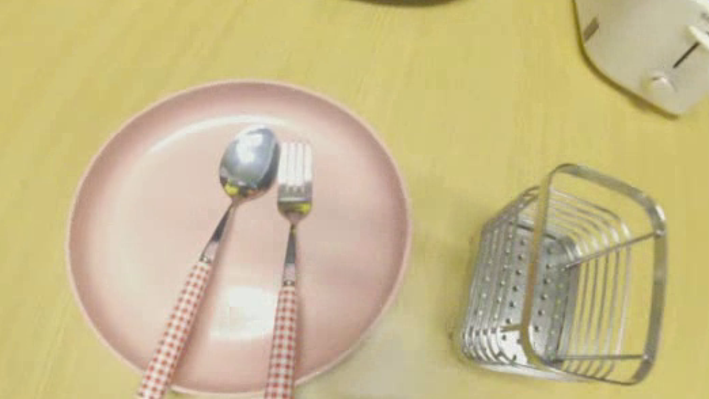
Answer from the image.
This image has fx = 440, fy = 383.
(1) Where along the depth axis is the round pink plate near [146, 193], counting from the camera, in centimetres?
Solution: Close to 25 centimetres.
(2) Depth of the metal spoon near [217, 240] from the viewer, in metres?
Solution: Somewhere near 0.23 metres.
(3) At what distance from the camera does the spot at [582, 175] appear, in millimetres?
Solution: About 194 millimetres.
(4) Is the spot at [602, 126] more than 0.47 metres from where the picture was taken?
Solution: No
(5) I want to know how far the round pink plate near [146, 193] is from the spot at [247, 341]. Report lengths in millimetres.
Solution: About 123 millimetres.
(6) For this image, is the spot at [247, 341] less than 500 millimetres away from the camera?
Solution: Yes
